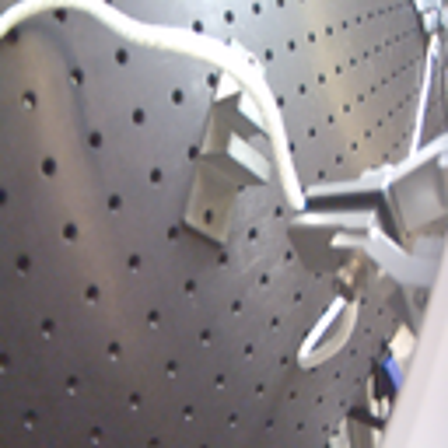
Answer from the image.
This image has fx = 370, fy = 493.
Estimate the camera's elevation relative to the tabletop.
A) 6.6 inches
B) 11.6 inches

A) 6.6 inches

